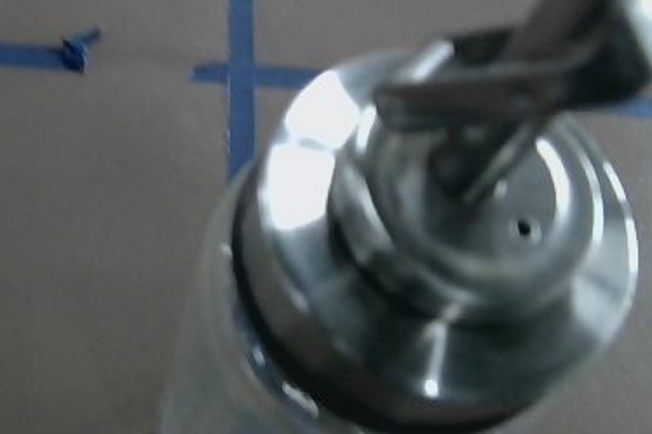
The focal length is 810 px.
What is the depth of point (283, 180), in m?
0.109
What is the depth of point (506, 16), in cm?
34.9
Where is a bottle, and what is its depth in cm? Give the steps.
Pixel: (417, 262)
Edges: (318, 78), (548, 396)
Apparent size = sqrt((548 - 318)**2 + (396 - 78)**2) = 392 px
Actual size ~ 5.3 cm
Distance from the camera = focal length * actual size / apparent size = 810 * 5.3 / 392 = 11.0 cm
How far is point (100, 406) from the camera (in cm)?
24.1
